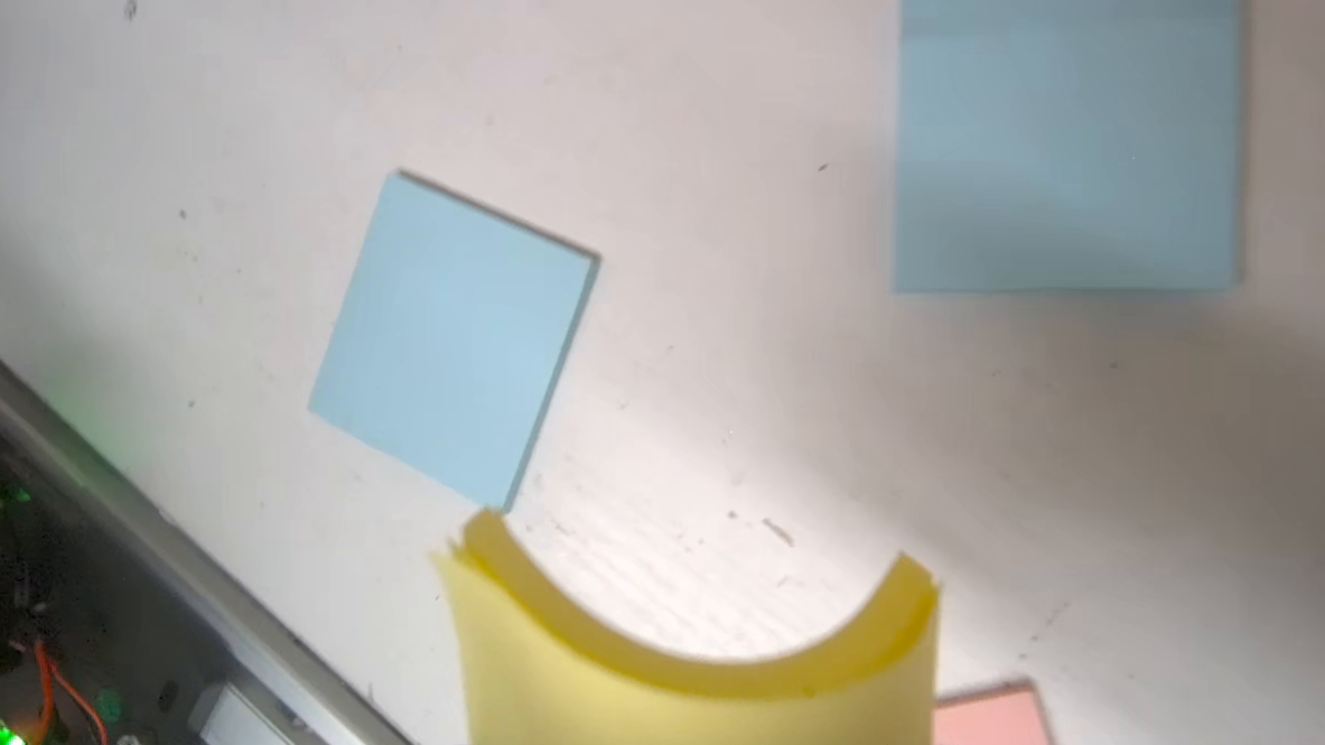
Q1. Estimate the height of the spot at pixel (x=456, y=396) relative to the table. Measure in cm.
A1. 0.0

